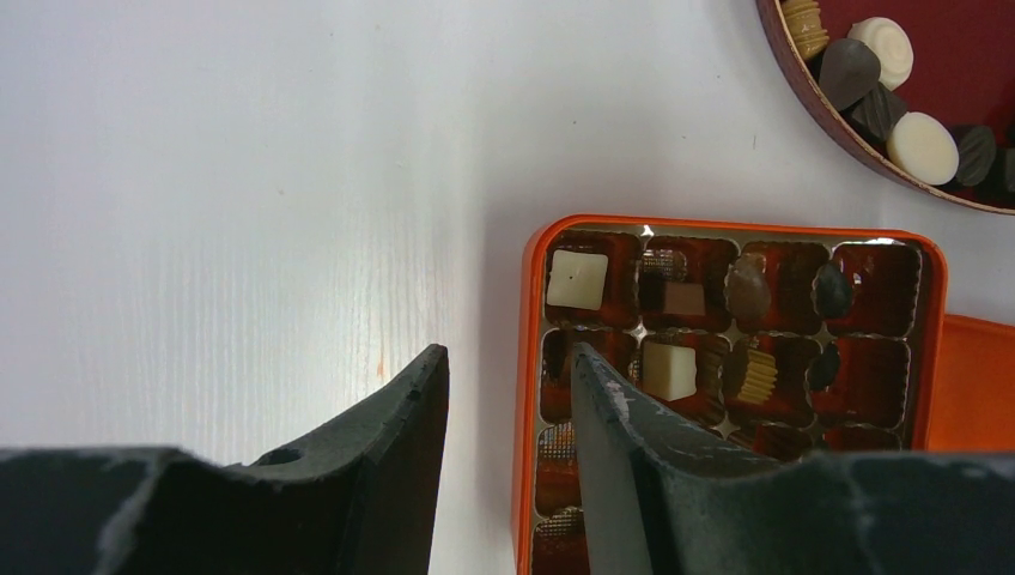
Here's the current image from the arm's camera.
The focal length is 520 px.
1. Someone facing the camera is told to glance toward the red plate near <956, 89>. With 12 o'clock straight ahead, should they glance nearer 3 o'clock or 9 o'clock?
9 o'clock
2. If this image were split down the middle into two tiles, which tile would hold the part of the orange box near <960, 422>, right or left?
right
